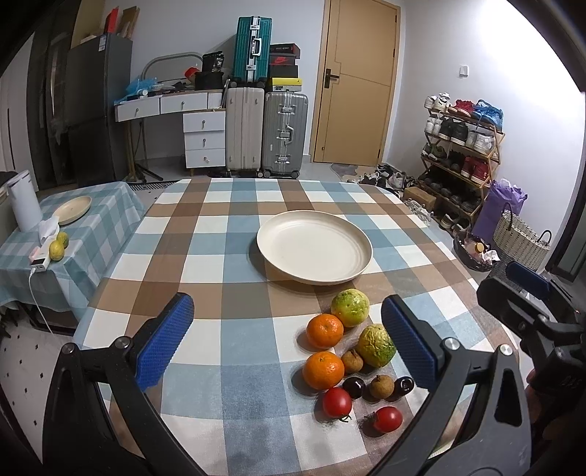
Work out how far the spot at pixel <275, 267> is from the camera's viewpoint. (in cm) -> 31.2
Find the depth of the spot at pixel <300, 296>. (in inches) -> 12.1
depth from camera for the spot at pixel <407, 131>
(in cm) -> 205.9
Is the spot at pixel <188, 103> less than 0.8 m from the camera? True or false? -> False
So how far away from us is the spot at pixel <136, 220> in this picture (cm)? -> 85.6
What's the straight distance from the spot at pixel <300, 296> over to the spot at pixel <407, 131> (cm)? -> 247.3
